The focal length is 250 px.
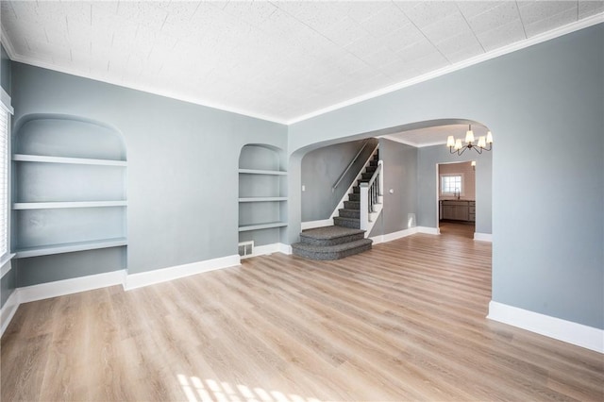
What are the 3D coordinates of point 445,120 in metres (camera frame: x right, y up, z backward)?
(1.78, 1.00, -3.10)

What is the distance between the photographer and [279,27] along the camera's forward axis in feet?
7.57

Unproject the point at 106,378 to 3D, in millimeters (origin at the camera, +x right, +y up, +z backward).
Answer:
(-1452, -1319, -1854)

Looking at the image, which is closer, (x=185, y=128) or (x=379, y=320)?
(x=379, y=320)

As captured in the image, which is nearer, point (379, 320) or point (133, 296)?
point (379, 320)

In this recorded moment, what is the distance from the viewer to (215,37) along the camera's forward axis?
8.07 feet

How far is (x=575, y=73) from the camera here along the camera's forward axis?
2.26 m

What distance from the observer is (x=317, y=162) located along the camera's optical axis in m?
6.70

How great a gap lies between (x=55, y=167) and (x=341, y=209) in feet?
19.4

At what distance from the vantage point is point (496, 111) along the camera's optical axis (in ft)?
8.74

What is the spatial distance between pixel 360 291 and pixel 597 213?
2495 millimetres

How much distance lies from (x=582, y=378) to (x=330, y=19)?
136 inches

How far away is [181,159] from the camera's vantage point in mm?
4059

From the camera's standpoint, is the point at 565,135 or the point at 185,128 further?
the point at 185,128

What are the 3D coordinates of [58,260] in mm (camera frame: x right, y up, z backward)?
(-3272, -804, -3354)

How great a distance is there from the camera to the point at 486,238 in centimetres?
702

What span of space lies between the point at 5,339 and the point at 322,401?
2.98 metres

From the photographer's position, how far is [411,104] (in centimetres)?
333

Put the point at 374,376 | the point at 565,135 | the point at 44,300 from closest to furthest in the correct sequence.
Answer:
the point at 374,376 → the point at 565,135 → the point at 44,300

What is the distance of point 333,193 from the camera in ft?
23.5

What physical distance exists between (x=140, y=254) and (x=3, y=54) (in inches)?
104

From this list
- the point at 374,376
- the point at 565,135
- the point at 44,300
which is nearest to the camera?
the point at 374,376

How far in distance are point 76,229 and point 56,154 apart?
105 cm
